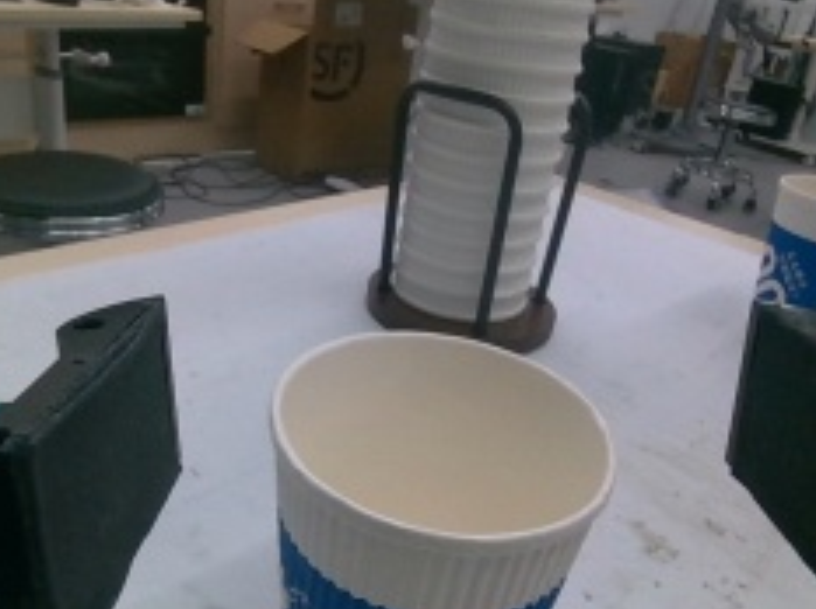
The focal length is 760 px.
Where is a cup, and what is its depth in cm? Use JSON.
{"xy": [443, 449], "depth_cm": 19.4}
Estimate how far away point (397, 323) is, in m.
0.402
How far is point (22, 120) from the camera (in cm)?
187.3
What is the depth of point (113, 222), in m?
1.146
